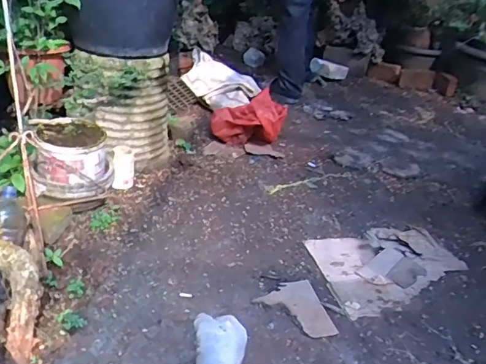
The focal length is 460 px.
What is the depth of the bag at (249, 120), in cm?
180.0
